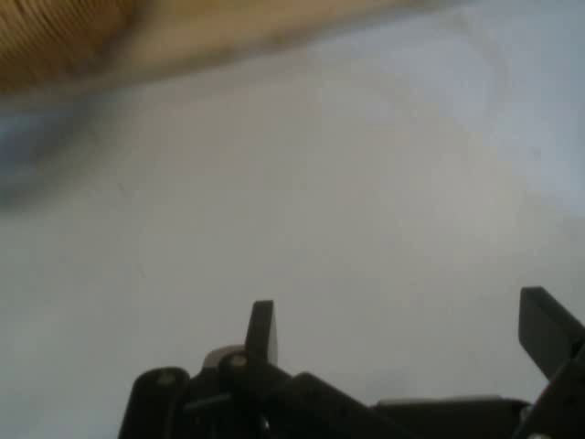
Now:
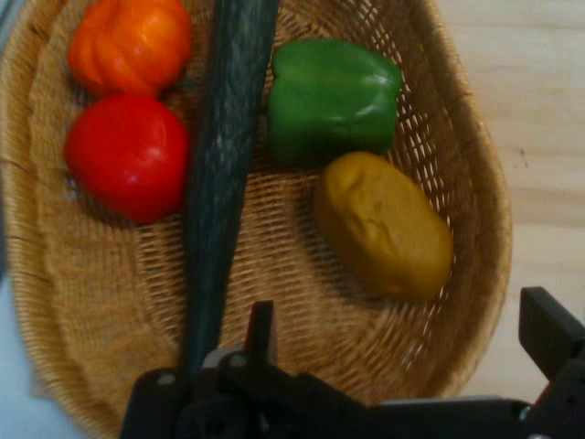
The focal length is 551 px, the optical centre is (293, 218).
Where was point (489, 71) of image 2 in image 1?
out of view
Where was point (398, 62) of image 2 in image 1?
out of view
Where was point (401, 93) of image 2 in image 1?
out of view
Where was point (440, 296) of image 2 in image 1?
out of view
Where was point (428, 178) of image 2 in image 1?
out of view
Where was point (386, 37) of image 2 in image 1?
out of view
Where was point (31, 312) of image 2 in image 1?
out of view
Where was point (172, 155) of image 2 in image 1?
out of view
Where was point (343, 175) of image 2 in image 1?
out of view
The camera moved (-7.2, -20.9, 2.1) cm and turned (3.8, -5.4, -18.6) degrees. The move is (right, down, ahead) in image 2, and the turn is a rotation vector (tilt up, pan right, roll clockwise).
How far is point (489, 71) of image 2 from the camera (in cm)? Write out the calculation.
In image 1: out of view, so can't triangulate
Estimated depth ≈ 39.7 cm
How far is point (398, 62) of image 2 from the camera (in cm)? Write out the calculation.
In image 1: out of view, so can't triangulate
Estimated depth ≈ 34.7 cm
